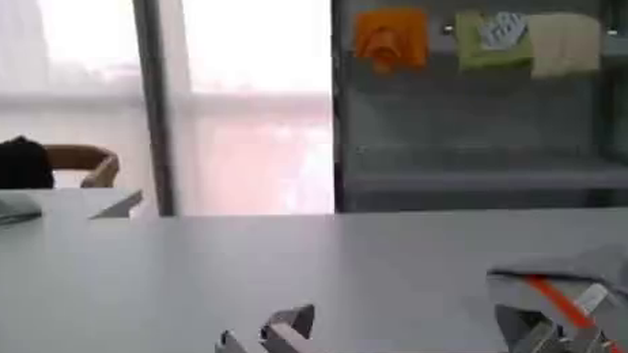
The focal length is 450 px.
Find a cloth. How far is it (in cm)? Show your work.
Position in the image: (392, 40)
Edge pixels: (355, 40), (427, 40)
Apparent size = 427 - 355 = 72 px
Physical size: about 18.1 cm
Distance = focal length * physical size / apparent size = 450 * 18.1 / 72 = 113.1 cm
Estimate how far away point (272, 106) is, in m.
1.723
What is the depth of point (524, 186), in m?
1.244
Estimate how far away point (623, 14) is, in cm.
146.7
